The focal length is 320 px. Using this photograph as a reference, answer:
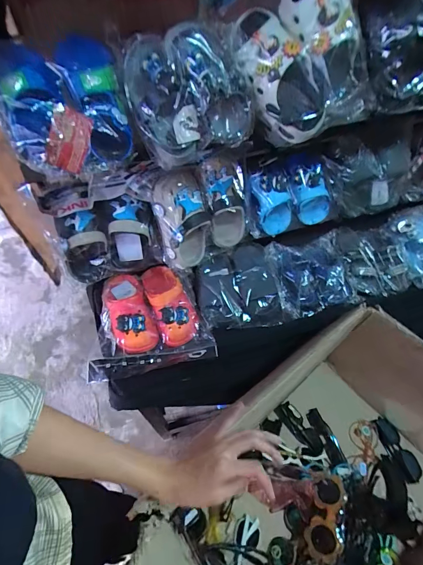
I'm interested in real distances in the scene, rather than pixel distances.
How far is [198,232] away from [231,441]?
1.228 ft

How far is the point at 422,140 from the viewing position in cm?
66.6

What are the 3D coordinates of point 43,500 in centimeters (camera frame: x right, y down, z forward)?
(-18.9, 24.5, 35.9)

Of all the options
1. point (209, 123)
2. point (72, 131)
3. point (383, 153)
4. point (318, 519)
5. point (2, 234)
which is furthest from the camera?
point (2, 234)

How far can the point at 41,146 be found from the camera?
366 mm

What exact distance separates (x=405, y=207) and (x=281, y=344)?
1.579 ft

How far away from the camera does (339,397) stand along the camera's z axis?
727mm

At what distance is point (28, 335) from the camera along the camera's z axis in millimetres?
1407

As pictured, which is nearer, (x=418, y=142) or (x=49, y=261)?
(x=418, y=142)

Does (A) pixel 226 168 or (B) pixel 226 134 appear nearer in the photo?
(B) pixel 226 134

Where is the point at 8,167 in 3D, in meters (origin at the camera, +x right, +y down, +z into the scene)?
(-0.701, -0.397, 1.097)

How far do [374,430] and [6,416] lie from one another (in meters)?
0.68

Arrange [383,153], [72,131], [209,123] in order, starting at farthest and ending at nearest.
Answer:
1. [383,153]
2. [209,123]
3. [72,131]

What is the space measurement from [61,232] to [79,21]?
0.971 ft

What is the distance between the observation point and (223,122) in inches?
16.61

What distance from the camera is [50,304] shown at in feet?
4.94

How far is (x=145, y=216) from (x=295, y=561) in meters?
0.66

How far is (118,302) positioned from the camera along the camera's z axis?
62.3 cm

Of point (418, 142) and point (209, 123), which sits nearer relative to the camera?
point (209, 123)

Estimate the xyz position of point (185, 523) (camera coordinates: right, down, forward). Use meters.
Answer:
(-0.047, 0.431, 0.569)

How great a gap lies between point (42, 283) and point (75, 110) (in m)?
1.38

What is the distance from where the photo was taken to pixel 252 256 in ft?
2.38

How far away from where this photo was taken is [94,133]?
0.39 metres
